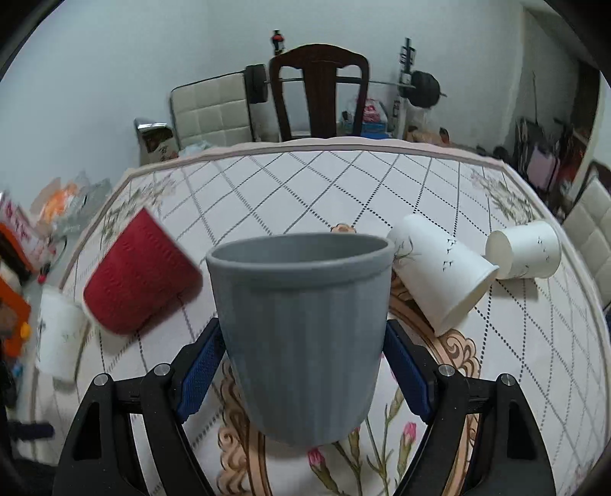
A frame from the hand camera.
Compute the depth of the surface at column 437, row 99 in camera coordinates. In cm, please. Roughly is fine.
Roughly 126 centimetres.
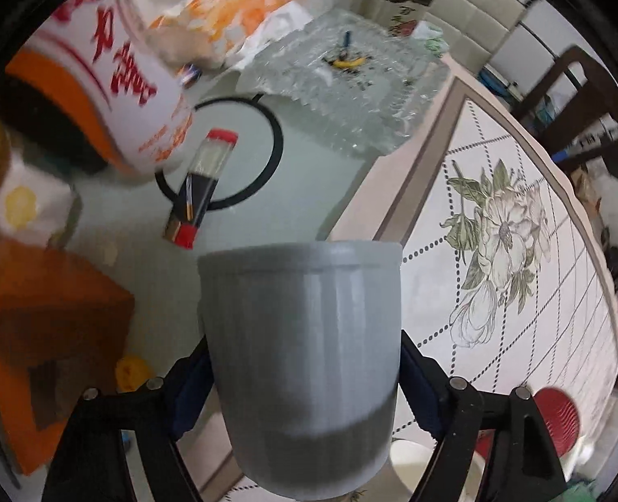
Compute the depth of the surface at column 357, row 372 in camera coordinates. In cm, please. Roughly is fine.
Roughly 7 centimetres.
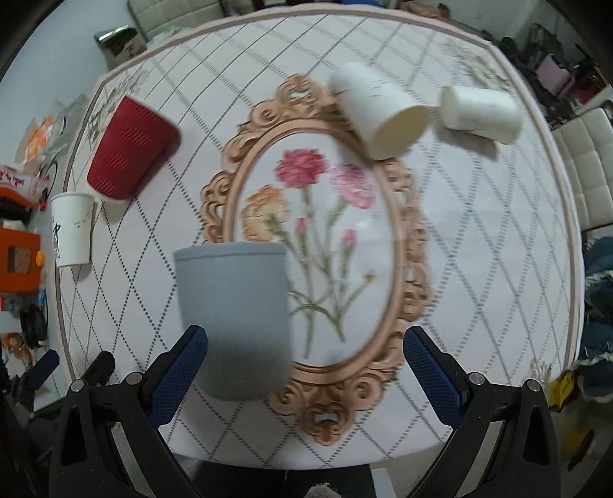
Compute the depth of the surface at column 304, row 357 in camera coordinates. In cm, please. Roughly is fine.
Roughly 20 centimetres.
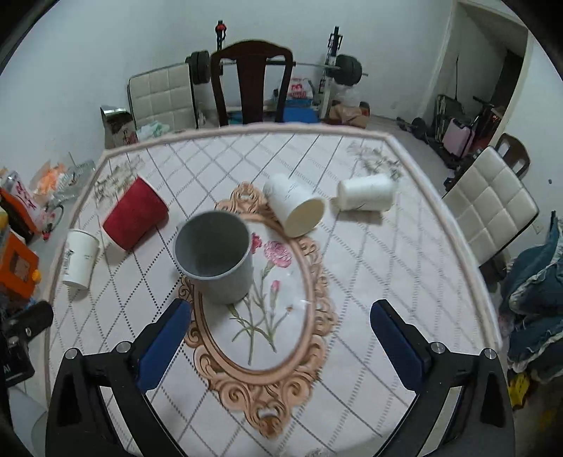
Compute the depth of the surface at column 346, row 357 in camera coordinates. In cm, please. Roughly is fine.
Roughly 25 centimetres.
